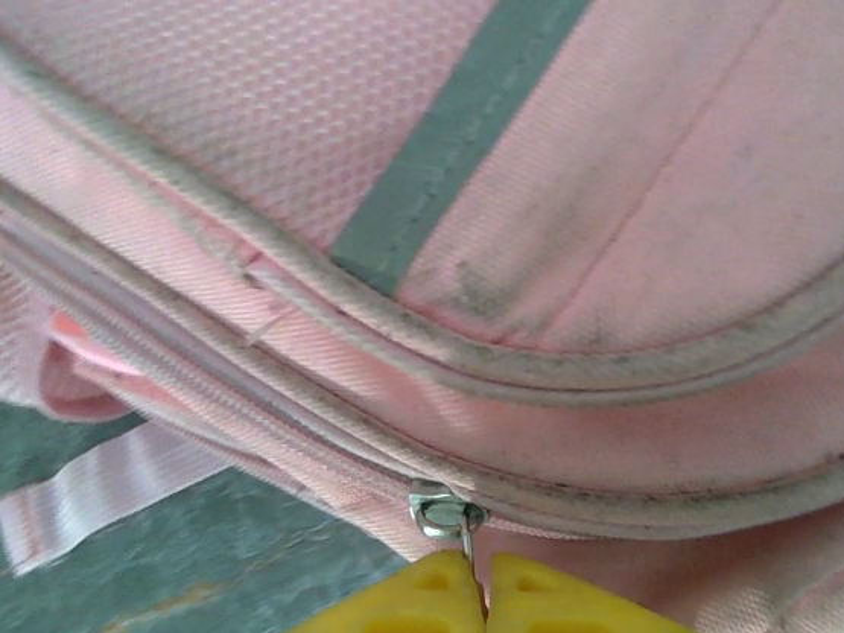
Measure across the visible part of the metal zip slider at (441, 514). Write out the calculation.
Actual size ~ 1.3 cm
Edges: (410, 496), (474, 534)
Size in the image = sqrt((474 - 410)**2 + (534 - 496)**2) = 74 px
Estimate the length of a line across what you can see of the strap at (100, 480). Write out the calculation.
Actual size ~ 2.5 cm
Edges: (86, 453), (121, 518)
Size in the image = sqrt((121 - 86)**2 + (518 - 453)**2) = 74 px
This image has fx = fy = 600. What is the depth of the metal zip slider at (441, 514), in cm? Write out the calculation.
Distance = focal length * actual size / size in the image = 600 * 1.3 / 74 = 10.5 cm
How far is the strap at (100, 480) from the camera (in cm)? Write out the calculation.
Distance = focal length * actual size / size in the image = 600 * 2.5 / 74 = 20.3 cm
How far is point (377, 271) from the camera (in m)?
0.084
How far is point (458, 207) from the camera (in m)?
0.085
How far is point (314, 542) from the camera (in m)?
0.171
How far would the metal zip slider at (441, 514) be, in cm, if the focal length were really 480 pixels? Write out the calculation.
Distance = focal length * actual size / size in the image = 480 * 1.3 / 74 = 8.4 cm
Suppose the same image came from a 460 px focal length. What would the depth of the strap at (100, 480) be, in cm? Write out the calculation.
Distance = focal length * actual size / size in the image = 460 * 2.5 / 74 = 15.5 cm
